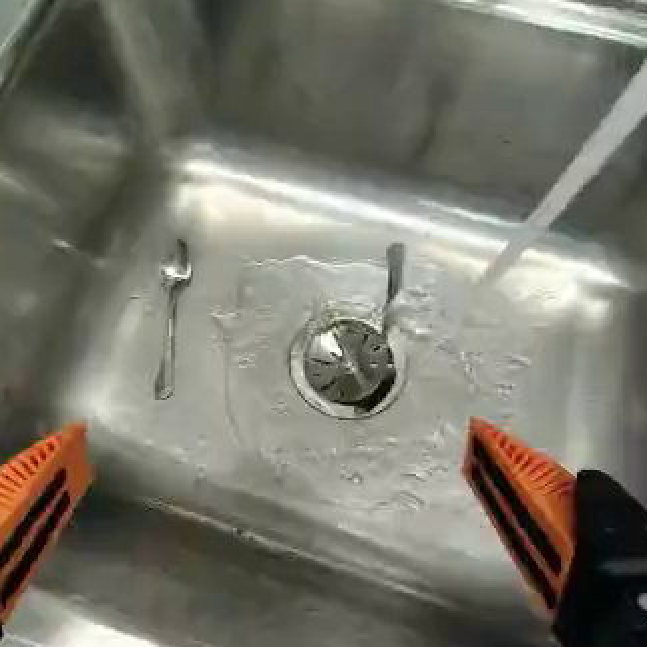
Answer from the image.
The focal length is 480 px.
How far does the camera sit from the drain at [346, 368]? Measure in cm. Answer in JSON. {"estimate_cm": 46.7}
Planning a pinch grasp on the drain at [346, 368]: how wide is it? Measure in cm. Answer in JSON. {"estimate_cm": 10.7}
